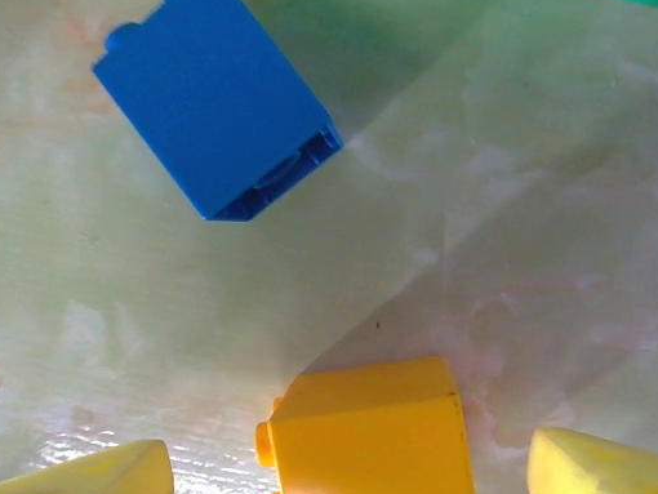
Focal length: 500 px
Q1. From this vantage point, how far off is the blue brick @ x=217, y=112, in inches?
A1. 3.8 inches

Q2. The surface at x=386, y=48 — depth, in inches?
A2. 4.9 inches

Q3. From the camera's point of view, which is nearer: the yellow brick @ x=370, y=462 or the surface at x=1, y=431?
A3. The yellow brick @ x=370, y=462

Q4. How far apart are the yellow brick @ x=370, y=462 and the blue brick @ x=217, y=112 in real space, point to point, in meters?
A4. 0.073 meters

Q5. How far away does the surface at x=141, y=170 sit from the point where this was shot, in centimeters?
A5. 13.3 centimeters

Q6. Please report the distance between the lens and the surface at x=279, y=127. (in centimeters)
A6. 9.6 centimeters

